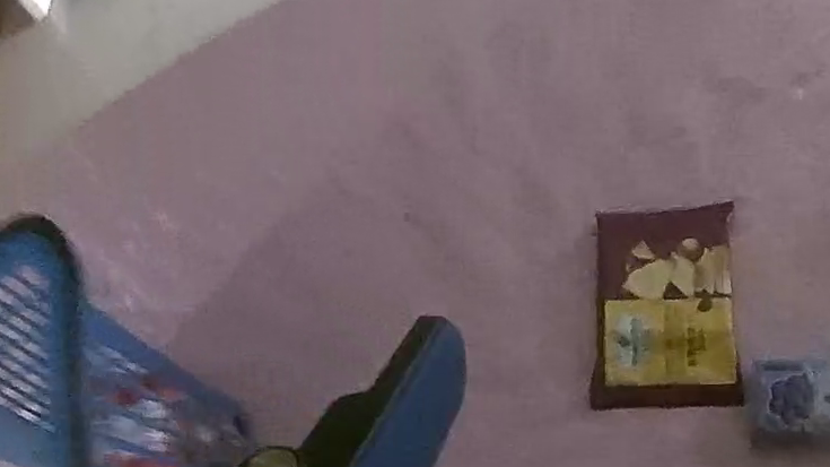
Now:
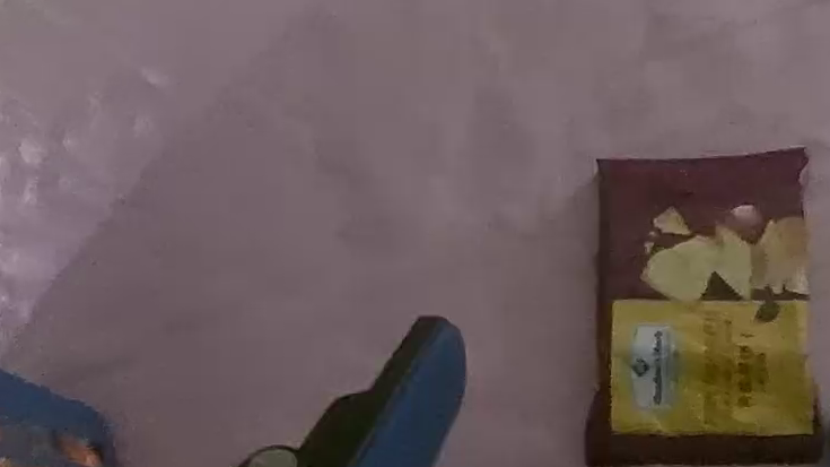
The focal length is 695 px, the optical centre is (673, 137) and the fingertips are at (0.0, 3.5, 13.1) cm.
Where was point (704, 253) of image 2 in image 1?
[663, 269]
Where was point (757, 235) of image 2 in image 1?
[697, 258]
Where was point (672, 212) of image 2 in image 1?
[643, 244]
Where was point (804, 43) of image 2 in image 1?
[736, 130]
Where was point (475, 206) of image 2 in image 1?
[513, 247]
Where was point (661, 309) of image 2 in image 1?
[636, 305]
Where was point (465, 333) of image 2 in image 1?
[471, 332]
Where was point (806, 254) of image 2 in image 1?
[730, 269]
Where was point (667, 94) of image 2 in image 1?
[642, 168]
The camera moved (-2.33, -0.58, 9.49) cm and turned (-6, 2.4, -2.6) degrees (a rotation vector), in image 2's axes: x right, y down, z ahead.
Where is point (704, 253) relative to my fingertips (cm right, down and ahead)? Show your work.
In image 1: (663, 269)
Lens distortion: small
Corrected for the turn = (663, 269) rotated by (6, -2.4, 2.6) degrees = (630, 194)
Parallax in x = 630 - 704 = -74 px
Pixels from centre = 630 - 673 = -43 px
Depth = (focal length · move right - pixels from centre · move ahead) / parallax = (695 · (-2.33) - (-43) · 9.49) / (-74) = (-1619.35 - (-408.07)) / (-74) = -1211.28 / (-74) = 16.4 cm
Right of the camera = (x - centre x) · depth / focal length = (704 - 673) · 16.4 / 695 = 0.7 cm
Down from the camera = (y - centre y) · depth / focal length = (253 - 137) · 16.4 / 695 = 2.7 cm
From the fingertips = (right, down, depth) - fingertips = (0.7, 2.7, 16.4) - (0.0, 3.5, 13.1) = (0.7, -0.8, 3.3) cm
Would closing now pinch that exact spot? no
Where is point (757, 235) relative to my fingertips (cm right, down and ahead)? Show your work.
In image 1: (697, 258)
Lens distortion: small
Corrected for the turn = (697, 258) rotated by (6, -2.4, 2.6) degrees = (664, 184)
Parallax in x = 664 - 757 = -93 px
Pixels from centre = 664 - 673 = -9 px
Depth = (focal length · move right - pixels from centre · move ahead) / parallax = (695 · (-2.33) - (-9) · 9.49) / (-93) = (-1619.35 - (-85.41)) / (-93) = -1533.94 / (-93) = 16.5 cm
Right of the camera = (x - centre x) · depth / focal length = (757 - 673) · 16.5 / 695 = 2.0 cm
Down from the camera = (y - centre y) · depth / focal length = (235 - 137) · 16.5 / 695 = 2.3 cm
From the fingertips = (right, down, depth) - fingertips = (2.0, 2.3, 16.5) - (0.0, 3.5, 13.1) = (2.0, -1.2, 3.4) cm
Would closing now pinch that exact spot? no
